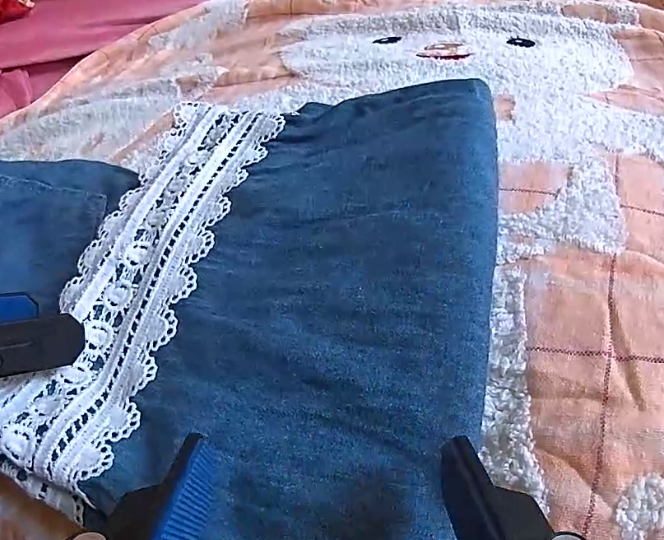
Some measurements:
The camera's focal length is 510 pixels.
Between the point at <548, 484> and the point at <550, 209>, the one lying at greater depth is the point at <550, 209>.
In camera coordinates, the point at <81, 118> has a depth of 414 millimeters.
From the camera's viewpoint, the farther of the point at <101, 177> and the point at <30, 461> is the point at <101, 177>.
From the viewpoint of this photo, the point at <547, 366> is 149 millimeters away.
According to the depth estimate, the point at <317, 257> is 180 millimeters from the camera.
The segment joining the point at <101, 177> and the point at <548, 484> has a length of 263 millimeters.
